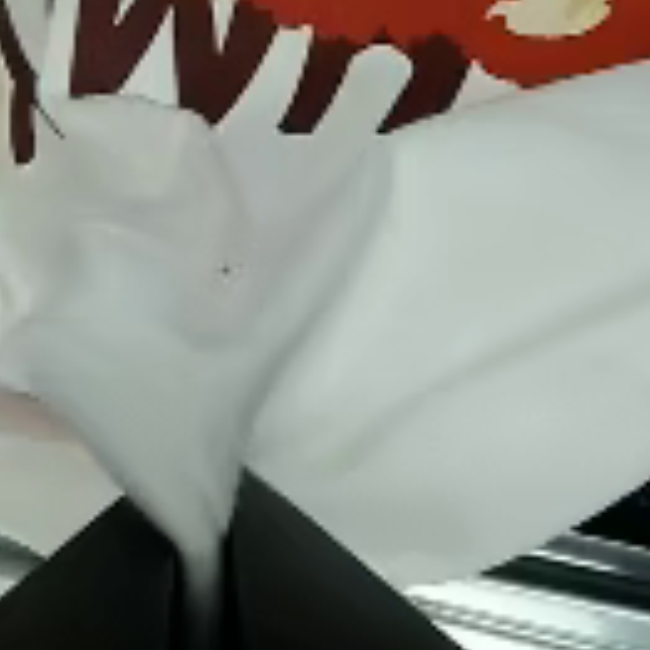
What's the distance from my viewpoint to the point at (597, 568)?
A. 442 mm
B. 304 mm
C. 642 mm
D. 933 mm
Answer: A
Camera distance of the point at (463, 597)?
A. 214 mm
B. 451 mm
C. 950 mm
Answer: B
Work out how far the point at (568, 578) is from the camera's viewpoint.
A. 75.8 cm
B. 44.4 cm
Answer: B
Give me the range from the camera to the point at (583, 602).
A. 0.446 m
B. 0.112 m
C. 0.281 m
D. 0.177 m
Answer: A
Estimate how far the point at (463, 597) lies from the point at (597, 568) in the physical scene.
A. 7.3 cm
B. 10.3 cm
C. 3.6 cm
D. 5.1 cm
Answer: D
